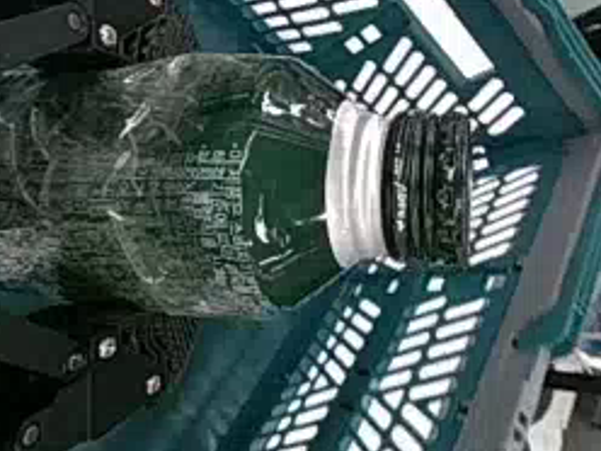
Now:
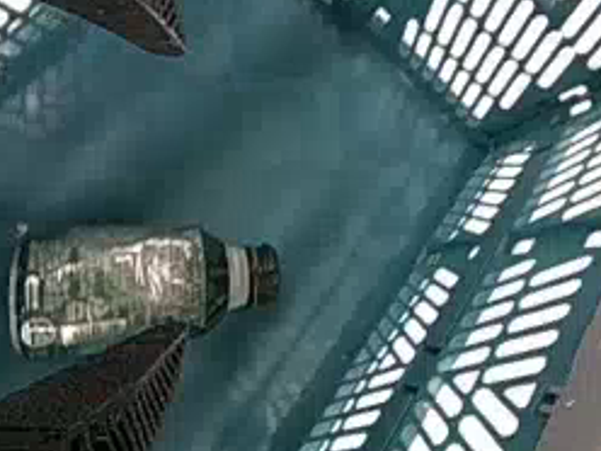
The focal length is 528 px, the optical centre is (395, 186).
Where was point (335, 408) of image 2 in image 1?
[272, 426]
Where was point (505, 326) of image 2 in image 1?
[424, 353]
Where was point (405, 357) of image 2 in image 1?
[337, 379]
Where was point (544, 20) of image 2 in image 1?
[454, 96]
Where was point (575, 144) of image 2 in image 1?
[477, 197]
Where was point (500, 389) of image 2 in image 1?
[423, 404]
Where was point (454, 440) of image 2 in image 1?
[387, 446]
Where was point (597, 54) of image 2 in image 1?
[495, 126]
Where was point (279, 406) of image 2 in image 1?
[218, 428]
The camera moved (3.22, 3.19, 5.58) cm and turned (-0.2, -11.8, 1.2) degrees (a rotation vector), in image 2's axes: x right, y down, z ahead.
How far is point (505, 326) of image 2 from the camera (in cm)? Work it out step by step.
Same point in image 1: (424, 353)
Lens distortion: small
Without the rotation = (424, 353) rotated by (0.2, 11.8, -1.2) degrees = (539, 355)
Shift in x = 539 − 505 = 34 px
Pixels from centre = 539 − 395 = 144 px
Depth = (focal length × move right − pixels from centre × move ahead) / shift = (528 × 3.22 − 144 × 5.58) / 34 = (1700.16 − 803.52) / 34 = 896.64 / 34 = 26.4 cm
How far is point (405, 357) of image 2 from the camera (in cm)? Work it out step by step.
Same point in image 1: (337, 379)
Lens distortion: small
Without the rotation = (337, 379) rotated by (0.2, 11.8, -1.2) degrees = (450, 377)
Shift in x = 450 − 405 = 45 px
Pixels from centre = 450 − 395 = 55 px
Depth = (focal length × move right − pixels from centre × move ahead) / shift = (528 × 3.22 − 55 × 5.58) / 45 = (1700.16 − 306.9) / 45 = 1393.26 / 45 = 31.0 cm
